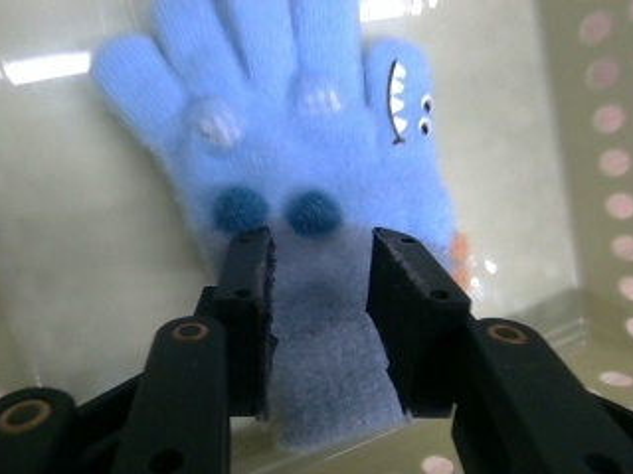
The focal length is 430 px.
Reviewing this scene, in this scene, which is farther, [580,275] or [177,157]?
[580,275]

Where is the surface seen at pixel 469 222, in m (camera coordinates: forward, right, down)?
(0.161, 0.056, -0.005)

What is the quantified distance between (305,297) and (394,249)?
0.107 feet

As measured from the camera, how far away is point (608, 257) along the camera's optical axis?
16.4 centimetres

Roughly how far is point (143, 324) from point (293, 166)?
0.214 ft

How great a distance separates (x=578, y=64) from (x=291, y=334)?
137 mm

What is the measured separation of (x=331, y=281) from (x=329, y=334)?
0.55 inches

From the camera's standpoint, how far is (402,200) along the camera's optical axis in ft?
0.40

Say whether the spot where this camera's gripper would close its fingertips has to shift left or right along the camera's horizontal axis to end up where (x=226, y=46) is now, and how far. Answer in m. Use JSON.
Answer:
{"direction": "left", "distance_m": 0.025}

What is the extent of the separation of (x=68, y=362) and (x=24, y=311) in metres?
0.02

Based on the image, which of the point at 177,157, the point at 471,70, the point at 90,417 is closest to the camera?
the point at 90,417

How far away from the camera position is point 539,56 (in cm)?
16.6

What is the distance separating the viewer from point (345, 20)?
4.89 inches

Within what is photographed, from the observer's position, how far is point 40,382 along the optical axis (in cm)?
11.6

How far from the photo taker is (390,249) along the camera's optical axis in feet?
0.29

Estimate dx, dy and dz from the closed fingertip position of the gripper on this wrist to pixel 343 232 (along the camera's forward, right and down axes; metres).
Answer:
(0.001, 0.006, -0.009)

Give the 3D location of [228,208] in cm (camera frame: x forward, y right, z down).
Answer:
(10.5, -2.2, -0.7)

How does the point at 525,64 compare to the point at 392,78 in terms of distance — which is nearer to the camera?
the point at 392,78

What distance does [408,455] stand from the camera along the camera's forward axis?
0.443ft

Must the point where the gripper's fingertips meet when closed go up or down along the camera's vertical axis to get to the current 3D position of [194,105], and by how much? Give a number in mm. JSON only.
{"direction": "up", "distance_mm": 41}

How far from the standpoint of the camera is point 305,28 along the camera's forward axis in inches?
4.71

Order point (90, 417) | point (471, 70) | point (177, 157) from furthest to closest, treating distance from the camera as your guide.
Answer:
point (471, 70) > point (177, 157) > point (90, 417)

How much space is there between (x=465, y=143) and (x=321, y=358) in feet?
0.32

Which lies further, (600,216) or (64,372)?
(600,216)

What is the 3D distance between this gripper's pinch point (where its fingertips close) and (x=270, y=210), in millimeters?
20

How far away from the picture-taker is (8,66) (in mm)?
108

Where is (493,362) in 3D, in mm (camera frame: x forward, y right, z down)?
(63, 25, 18)
